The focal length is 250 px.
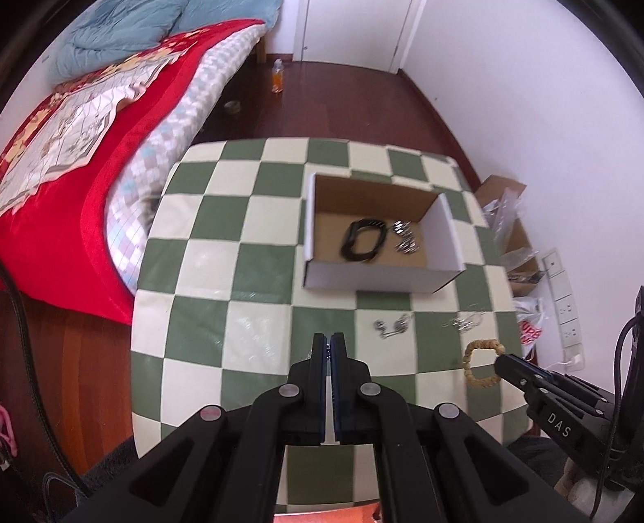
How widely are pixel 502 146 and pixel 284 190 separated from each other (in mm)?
1056

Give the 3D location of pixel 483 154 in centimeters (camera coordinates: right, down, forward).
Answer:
(77.5, -53.2, 95.5)

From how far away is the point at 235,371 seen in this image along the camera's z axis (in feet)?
0.773

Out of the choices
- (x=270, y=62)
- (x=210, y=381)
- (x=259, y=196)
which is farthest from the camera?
(x=270, y=62)

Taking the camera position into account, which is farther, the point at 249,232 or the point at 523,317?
the point at 523,317

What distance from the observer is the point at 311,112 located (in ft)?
3.885

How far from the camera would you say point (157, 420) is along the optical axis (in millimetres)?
193

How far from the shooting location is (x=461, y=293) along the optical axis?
31.2 cm

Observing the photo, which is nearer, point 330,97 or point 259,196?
point 259,196

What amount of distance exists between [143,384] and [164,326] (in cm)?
7.6

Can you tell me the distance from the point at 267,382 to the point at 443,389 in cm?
20.6

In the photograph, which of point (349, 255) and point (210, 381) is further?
point (349, 255)

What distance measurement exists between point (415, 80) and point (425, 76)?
15.4 centimetres

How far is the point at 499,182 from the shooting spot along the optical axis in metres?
0.687

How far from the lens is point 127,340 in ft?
1.927

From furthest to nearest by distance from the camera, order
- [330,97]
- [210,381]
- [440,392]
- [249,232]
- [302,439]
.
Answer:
1. [330,97]
2. [249,232]
3. [440,392]
4. [210,381]
5. [302,439]

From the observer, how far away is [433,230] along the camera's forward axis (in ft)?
1.025

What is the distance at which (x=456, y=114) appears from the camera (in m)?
1.106

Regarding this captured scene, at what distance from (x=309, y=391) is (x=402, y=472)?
0.149ft

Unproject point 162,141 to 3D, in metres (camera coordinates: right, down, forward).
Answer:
(-0.307, -0.236, 0.376)

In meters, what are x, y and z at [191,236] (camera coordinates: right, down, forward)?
(-0.171, -0.035, 0.300)

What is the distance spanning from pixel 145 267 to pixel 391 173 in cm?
40.1

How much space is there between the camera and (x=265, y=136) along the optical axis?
1.044m
